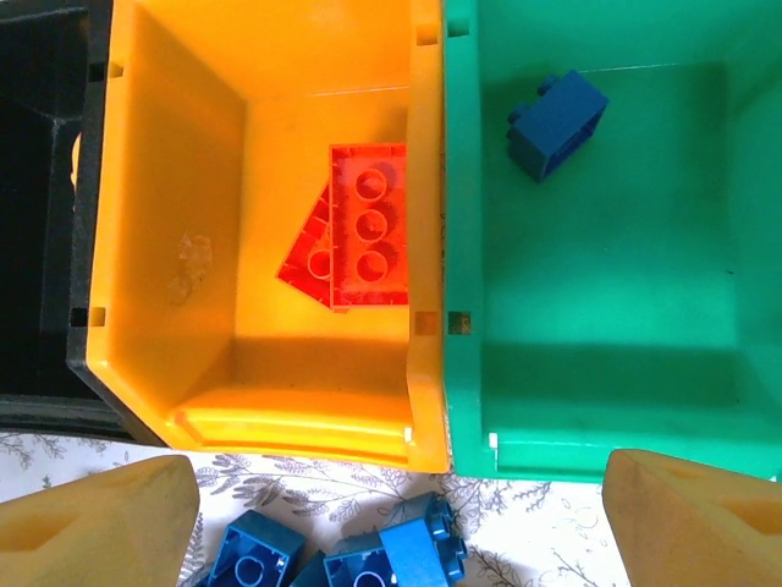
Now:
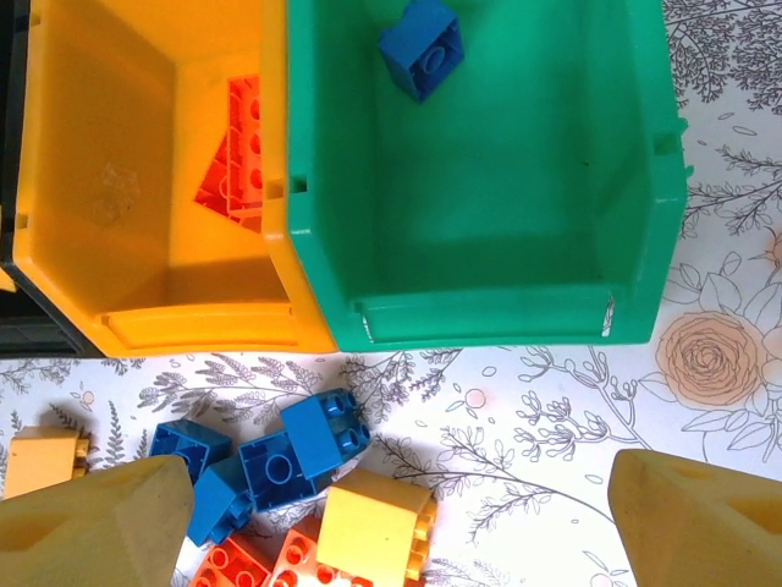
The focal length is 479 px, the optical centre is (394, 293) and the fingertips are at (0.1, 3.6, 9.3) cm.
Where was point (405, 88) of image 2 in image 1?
[527, 168]
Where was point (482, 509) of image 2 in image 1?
out of view
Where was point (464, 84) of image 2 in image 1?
[589, 165]
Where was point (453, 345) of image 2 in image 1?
[588, 481]
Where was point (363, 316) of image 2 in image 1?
[496, 449]
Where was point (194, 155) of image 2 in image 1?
[269, 214]
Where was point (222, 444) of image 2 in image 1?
[299, 547]
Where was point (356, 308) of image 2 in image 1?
[491, 444]
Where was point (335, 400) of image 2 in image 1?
[442, 521]
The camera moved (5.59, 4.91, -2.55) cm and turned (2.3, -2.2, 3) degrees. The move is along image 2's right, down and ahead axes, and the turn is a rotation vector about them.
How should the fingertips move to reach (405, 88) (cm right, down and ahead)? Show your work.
In image 1: (527, 168)
Lens distortion: small
Without the rotation = (527, 168) rotated by (-2.3, 2.2, -3) degrees = (539, 180)
Parallax in x = 539 - 405 = 134 px
Pixels from centre = 539 - 394 = 145 px
Depth = (focal length · move right - pixels from centre · move ahead) / parallax = (479 · 5.59 - 145 · (-2.55)) / 134 = (2677.61 - (-369.75)) / 134 = 3047.36 / 134 = 22.7 cm
Right of the camera = (x - centre x) · depth / focal length = (405 - 394) · 22.7 / 479 = 0.5 cm
Down from the camera = (y - centre y) · depth / focal length = (88 - 293) · 22.7 / 479 = -9.7 cm
From the fingertips = (right, down, depth) - fingertips = (0.5, -9.7, 22.7) - (0.1, 3.6, 9.3) = (0.4, -13.3, 13.4) cm
Between the fingers? no
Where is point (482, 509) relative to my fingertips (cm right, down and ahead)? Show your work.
In image 1: out of view, so can't triangulate
Estimated depth ≈ 21.0 cm
Right of the camera = (x - centre x) · depth / focal length = (482 - 394) · 21.0 / 479 = 3.9 cm
Down from the camera = (y - centre y) · depth / focal length = (509 - 293) · 21.0 / 479 = 9.5 cm
From the fingertips = (right, down, depth) - fingertips = (3.9, 9.5, 21.0) - (0.1, 3.6, 9.3) = (3.8, 5.9, 11.7) cm
Between the fingers? no
